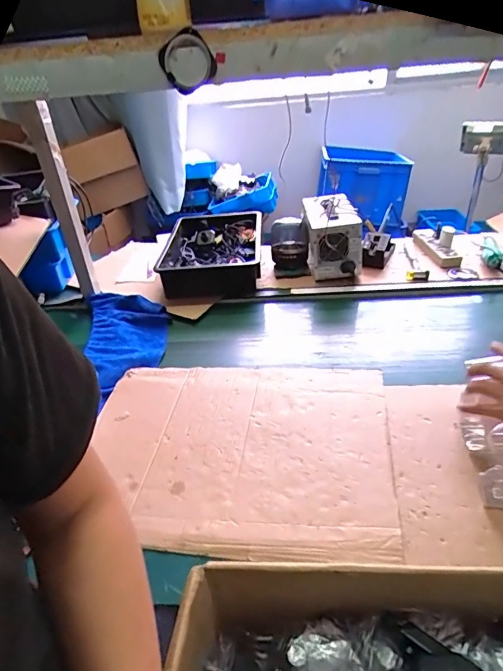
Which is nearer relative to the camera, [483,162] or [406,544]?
[406,544]

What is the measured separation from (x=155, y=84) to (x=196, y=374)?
0.521 meters

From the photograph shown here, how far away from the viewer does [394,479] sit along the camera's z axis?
64.5 centimetres

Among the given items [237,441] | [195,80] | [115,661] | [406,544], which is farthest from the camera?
[237,441]

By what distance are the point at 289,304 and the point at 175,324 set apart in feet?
0.939

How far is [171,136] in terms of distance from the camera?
1833 millimetres

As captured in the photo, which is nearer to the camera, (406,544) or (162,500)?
(406,544)

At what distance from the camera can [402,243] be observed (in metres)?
1.158

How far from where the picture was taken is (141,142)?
1853mm

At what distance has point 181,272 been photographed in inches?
41.97

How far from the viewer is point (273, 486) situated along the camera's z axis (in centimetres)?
65.7

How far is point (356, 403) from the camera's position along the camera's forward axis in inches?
29.89

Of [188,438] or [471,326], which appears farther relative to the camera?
[471,326]

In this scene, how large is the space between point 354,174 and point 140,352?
134.4 cm

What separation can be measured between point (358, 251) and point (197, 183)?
1.346 m

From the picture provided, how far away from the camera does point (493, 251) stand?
1.017 meters

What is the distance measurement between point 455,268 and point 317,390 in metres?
0.507

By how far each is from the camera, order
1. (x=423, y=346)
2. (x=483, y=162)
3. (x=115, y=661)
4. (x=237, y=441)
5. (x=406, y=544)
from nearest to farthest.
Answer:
(x=115, y=661), (x=406, y=544), (x=237, y=441), (x=423, y=346), (x=483, y=162)

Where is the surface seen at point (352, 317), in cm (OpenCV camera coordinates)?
(22.8, -4.0, 99.1)

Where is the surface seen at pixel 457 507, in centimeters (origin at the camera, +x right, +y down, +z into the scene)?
(28.1, 23.4, 59.9)

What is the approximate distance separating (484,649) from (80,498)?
0.430 meters

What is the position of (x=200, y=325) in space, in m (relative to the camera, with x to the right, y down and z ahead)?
(-0.120, -0.024, 1.039)

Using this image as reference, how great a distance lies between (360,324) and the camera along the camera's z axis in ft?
3.239
